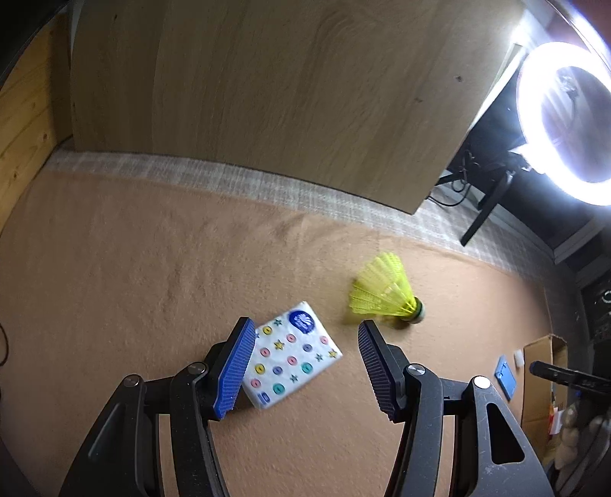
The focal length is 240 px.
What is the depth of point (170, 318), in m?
0.164
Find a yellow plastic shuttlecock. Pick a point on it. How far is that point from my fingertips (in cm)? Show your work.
Where the fingertips would meet: pixel (306, 321), depth ≈ 13.1 cm
Yellow plastic shuttlecock: pixel (380, 290), depth ≈ 20.1 cm
Forward = object depth − fingertip depth = 20.1 − 13.1 = 7.0 cm
Right of the fingertips ≈ 6.7 cm
Down from the fingertips ≈ -0.8 cm
Straight-line distance = √(forward² + right² + down²) = √(7.0² + 6.7² + (-0.8)²) = 9.7 cm
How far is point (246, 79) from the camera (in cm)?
17.7
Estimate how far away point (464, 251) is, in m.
0.327
